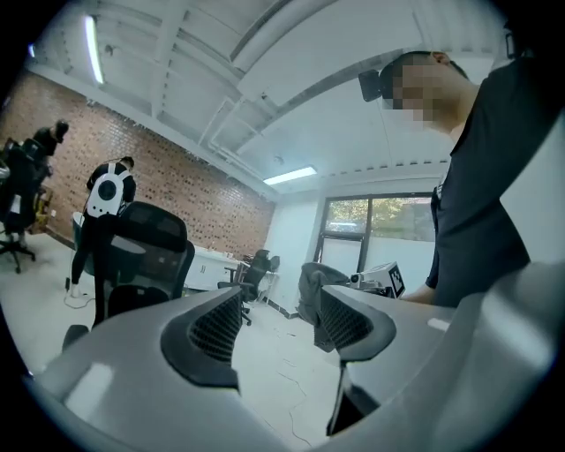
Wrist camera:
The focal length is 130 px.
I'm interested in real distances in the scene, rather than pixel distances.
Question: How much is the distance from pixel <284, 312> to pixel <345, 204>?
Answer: 8.2 ft.

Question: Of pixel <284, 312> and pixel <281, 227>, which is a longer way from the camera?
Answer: Pixel <281, 227>.

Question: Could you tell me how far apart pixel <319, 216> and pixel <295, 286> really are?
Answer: 4.8 ft.

